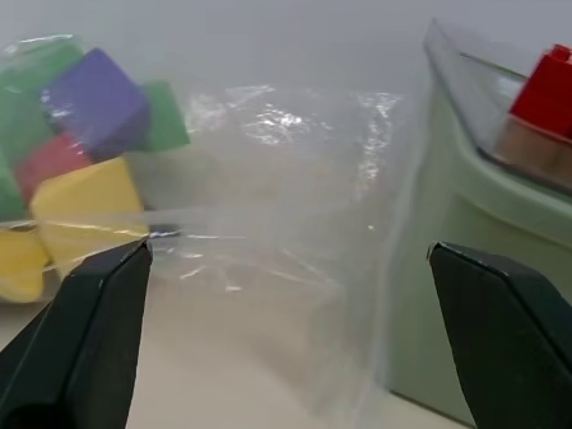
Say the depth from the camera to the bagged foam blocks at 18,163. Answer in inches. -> Maybe 9.5 inches.
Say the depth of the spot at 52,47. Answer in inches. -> Maybe 11.6 inches.
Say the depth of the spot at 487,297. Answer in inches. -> Maybe 3.3 inches.
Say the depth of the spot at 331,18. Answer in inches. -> Maybe 17.2 inches.
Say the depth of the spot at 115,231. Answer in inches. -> Maybe 10.0 inches.
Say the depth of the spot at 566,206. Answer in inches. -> Maybe 8.4 inches.
